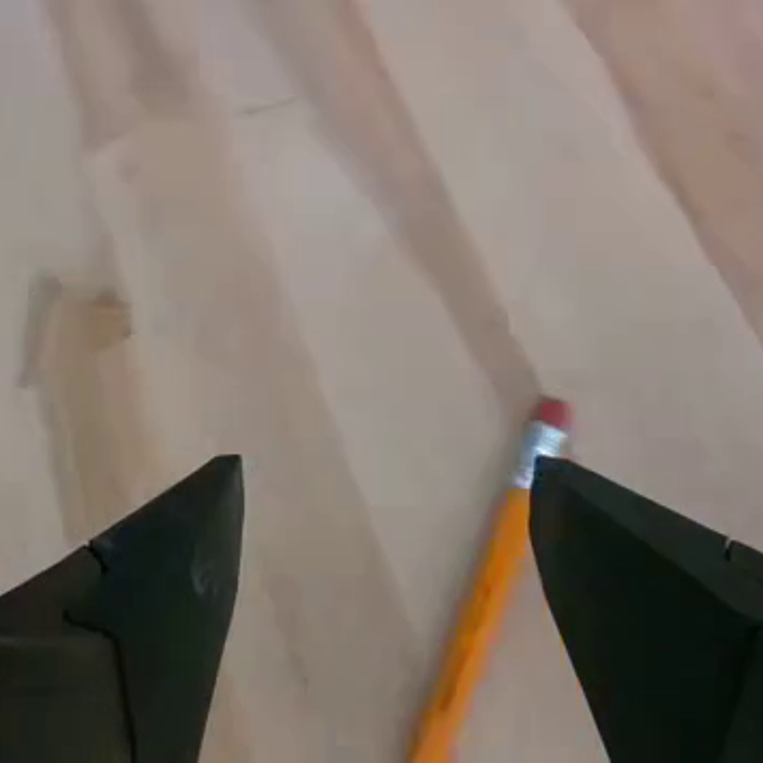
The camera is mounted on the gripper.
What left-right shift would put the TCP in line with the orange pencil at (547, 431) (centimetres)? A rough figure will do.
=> right: 3 centimetres
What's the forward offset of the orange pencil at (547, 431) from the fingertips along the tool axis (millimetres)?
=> approx. 37 millimetres
